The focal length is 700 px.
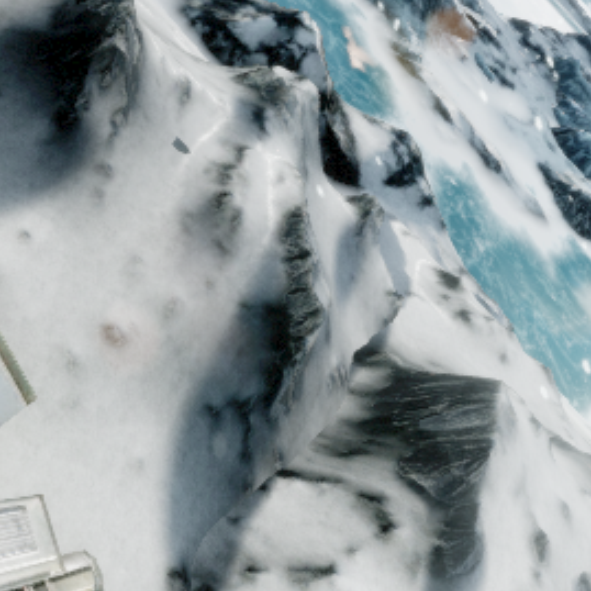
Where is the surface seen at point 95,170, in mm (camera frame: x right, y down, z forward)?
(-816, -527, 2854)

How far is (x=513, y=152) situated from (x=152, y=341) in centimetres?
735

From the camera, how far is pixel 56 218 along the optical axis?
267 cm

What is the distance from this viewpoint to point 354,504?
2.92 m

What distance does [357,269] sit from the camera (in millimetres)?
4139

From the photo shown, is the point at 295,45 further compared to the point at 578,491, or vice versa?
the point at 295,45

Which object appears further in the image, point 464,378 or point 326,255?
point 326,255

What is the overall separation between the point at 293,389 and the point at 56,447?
1.04 metres

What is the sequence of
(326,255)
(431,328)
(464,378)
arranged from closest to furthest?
(464,378) → (326,255) → (431,328)

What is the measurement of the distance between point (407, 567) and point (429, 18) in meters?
7.99

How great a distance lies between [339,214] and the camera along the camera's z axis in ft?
13.7

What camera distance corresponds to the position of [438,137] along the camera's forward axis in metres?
7.56

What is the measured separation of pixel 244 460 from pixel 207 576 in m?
0.45

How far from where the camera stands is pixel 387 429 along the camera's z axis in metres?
3.32

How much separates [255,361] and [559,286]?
237 inches

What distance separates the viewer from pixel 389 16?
8265mm

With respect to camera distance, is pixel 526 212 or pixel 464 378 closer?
pixel 464 378

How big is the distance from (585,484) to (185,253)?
2236mm

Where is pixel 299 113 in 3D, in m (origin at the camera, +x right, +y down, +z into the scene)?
(0.03, -1.06, 3.91)

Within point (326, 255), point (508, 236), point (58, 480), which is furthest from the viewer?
point (508, 236)

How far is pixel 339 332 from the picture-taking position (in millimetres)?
3727

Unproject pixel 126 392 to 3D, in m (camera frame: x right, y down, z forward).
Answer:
(-0.59, 0.31, 2.58)

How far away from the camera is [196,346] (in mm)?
2843
